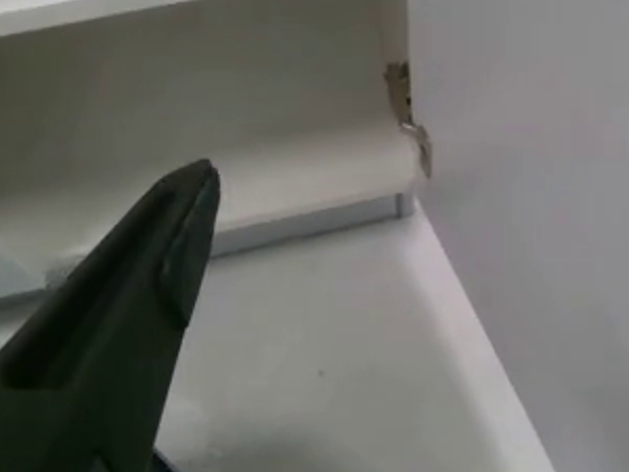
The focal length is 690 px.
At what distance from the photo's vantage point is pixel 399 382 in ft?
2.233

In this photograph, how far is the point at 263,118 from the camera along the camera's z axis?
0.690 meters

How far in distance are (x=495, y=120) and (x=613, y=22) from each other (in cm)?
15.4

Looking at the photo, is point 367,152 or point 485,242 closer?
point 485,242

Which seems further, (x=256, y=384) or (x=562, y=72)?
(x=256, y=384)

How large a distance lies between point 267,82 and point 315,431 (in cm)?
34.8

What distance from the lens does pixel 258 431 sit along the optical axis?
68.8cm

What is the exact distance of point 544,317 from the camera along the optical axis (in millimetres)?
403

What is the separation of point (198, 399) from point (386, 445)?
0.193 m

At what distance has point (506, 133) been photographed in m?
0.353

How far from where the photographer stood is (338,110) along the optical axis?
67.8 centimetres

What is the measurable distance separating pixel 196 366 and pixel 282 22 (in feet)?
1.213

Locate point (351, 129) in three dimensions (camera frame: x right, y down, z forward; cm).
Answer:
(3.6, -10.4, 66.6)

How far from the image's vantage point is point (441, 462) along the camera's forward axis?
64.0cm

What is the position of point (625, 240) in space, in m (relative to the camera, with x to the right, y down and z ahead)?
(0.123, 0.002, 0.258)

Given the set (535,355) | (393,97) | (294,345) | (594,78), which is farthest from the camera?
(294,345)

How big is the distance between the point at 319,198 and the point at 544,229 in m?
0.318

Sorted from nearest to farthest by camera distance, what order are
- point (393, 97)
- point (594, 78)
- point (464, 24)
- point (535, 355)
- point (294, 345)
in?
point (594, 78) → point (464, 24) → point (535, 355) → point (393, 97) → point (294, 345)

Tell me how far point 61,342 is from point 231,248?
0.683 m

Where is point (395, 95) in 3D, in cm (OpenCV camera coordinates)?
(6.9, -12.1, 58.1)

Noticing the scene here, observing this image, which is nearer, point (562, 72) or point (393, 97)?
point (562, 72)

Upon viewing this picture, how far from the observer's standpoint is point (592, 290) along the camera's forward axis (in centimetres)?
31.2

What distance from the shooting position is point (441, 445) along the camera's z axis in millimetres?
647
